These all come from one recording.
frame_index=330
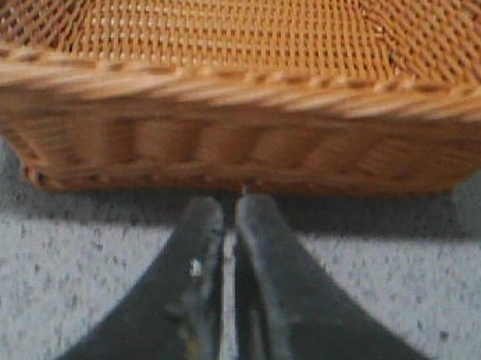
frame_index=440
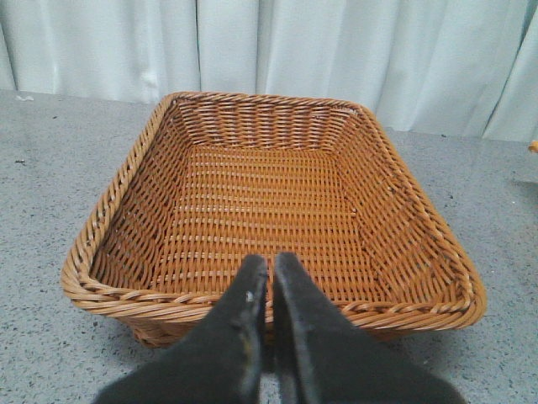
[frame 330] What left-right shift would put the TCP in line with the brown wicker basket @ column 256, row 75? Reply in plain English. Around 1.1 centimetres to the right.
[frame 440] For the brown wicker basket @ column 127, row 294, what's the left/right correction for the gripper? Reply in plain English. About 7.0 centimetres to the left, I think.
